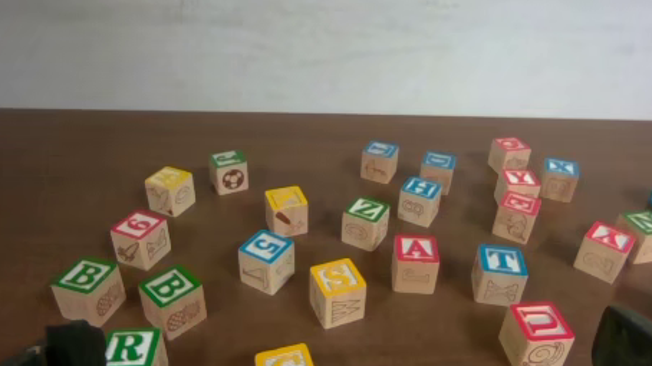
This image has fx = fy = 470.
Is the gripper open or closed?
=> It's open.
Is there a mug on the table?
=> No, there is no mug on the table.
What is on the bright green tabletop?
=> The tabletop is dark brown; it holds letter blocks.
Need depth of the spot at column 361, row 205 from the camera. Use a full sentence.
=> From where the picture was taken, the spot at column 361, row 205 is about 38.5 cm away.
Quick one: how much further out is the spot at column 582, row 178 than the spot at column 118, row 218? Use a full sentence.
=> Compared with the spot at column 118, row 218, the spot at column 582, row 178 is farther from the lens by 8.3 cm.
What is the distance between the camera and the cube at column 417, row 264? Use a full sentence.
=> Along the camera's viewing axis, the cube at column 417, row 264 is 32.9 cm out.
